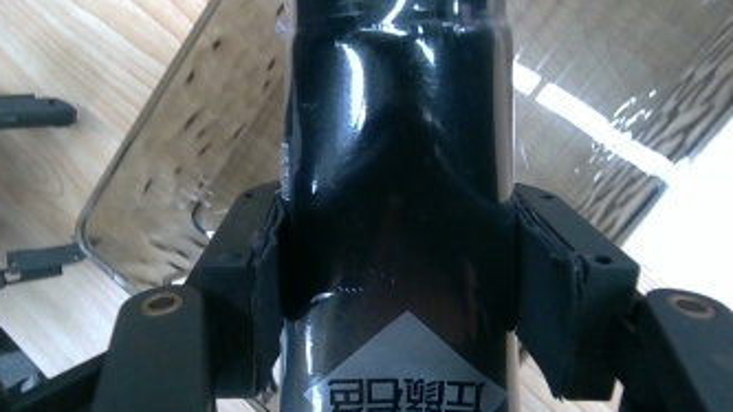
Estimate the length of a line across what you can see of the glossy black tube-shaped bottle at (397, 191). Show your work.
Real size ≈ 4.1 cm
Endpoints: (282, 191), (509, 191)
Size in the image = 509 - 282 = 227 px
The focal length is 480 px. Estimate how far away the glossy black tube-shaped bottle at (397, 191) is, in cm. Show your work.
Depth = focal length × real size / size in the image = 480 × 4.1 / 227 = 8.7 cm
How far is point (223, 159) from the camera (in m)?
0.252
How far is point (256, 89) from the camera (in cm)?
23.2
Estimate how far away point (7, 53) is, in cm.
28.9
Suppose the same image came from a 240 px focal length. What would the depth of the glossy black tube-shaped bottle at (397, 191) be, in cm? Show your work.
Depth = focal length × real size / size in the image = 240 × 4.1 / 227 = 4.3 cm
